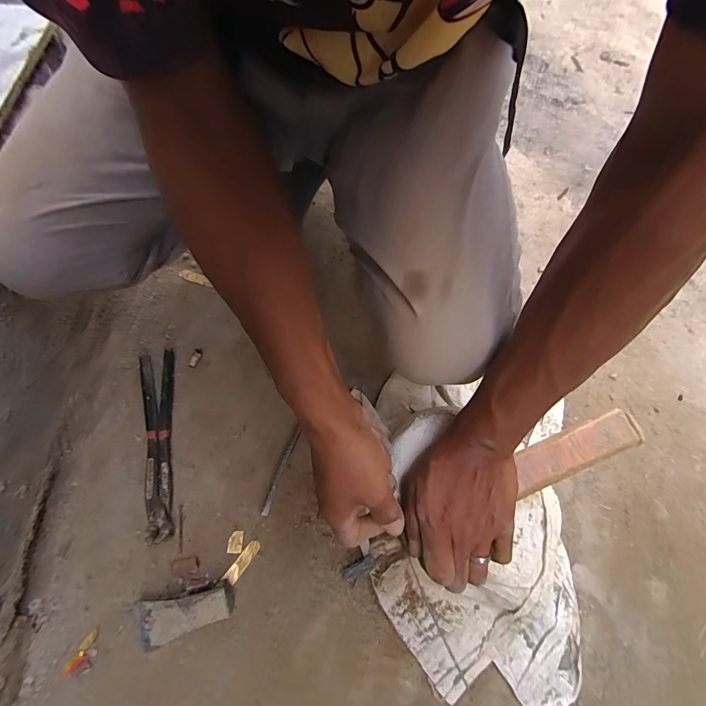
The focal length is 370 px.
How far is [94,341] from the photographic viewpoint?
0.498 m

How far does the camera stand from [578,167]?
71.7cm

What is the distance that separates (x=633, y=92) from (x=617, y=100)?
0.038m

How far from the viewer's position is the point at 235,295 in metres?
0.254

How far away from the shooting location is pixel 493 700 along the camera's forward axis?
38.7 centimetres

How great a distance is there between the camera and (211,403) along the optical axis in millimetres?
506

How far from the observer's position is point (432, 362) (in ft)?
0.942

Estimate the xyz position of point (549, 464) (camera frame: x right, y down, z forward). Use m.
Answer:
(0.178, 0.101, 0.332)

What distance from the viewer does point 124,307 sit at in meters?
0.542

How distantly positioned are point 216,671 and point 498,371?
423mm

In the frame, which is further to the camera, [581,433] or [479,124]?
[581,433]

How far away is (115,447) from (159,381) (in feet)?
0.322

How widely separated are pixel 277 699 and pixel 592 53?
135.7 centimetres

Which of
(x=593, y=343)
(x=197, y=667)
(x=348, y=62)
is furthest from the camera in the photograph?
(x=197, y=667)

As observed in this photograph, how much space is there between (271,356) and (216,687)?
1.221ft

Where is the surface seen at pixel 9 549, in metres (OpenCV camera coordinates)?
(-0.352, 0.201, 0.375)

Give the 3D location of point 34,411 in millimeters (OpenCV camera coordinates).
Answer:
(-352, 65, 405)

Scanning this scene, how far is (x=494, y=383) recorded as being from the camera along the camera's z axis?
0.276m

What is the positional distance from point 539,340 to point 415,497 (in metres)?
0.162

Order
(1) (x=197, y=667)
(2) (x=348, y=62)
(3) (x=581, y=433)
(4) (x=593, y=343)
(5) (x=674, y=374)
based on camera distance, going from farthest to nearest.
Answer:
1. (5) (x=674, y=374)
2. (1) (x=197, y=667)
3. (3) (x=581, y=433)
4. (2) (x=348, y=62)
5. (4) (x=593, y=343)

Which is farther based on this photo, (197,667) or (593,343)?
(197,667)

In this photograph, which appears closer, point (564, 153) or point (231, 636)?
point (231, 636)

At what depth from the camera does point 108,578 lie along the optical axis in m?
0.419
